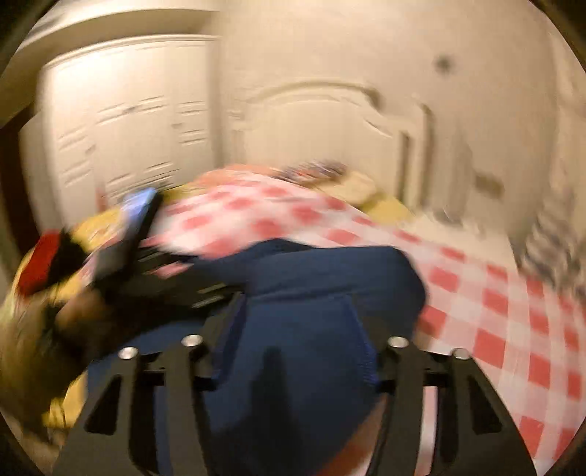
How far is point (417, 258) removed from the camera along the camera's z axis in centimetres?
39.2

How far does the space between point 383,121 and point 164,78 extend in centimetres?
177.9

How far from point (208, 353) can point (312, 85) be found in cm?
132.5

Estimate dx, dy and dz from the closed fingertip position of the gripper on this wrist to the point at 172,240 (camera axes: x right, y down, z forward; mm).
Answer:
(-241, -41, 271)

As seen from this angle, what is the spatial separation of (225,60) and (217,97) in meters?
0.36

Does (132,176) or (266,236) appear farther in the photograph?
(132,176)

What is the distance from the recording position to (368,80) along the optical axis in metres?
0.87

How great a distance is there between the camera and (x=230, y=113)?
5.274 feet

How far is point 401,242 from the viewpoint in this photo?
0.44 m

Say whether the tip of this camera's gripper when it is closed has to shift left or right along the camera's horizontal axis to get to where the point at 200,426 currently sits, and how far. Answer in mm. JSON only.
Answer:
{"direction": "left", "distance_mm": 25}

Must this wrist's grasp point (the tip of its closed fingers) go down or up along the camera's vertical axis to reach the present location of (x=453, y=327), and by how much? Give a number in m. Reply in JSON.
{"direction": "down", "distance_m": 0.083}

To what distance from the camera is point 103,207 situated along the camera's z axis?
1336 millimetres

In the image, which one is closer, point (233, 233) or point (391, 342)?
point (391, 342)

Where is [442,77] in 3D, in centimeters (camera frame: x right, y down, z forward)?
(63.3, -71.3, 62.3)

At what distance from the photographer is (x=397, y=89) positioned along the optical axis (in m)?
0.80

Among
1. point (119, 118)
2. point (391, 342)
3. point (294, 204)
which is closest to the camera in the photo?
point (391, 342)

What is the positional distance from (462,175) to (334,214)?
717 millimetres

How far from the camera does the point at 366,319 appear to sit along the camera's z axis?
0.09 metres

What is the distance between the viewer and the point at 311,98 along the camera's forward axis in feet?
3.55

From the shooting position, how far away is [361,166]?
3.564ft

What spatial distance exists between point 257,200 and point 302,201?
110 millimetres

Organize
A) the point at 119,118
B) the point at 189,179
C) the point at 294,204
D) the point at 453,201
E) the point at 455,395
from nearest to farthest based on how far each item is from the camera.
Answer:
the point at 455,395
the point at 294,204
the point at 453,201
the point at 119,118
the point at 189,179

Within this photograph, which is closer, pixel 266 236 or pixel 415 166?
pixel 266 236

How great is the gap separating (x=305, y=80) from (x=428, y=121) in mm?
703

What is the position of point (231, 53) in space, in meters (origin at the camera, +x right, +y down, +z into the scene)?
(-0.524, -1.560, 1.331)

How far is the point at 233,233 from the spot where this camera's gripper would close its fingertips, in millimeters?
330

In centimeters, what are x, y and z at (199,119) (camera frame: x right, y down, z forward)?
(-86.2, -110.6, 169.1)
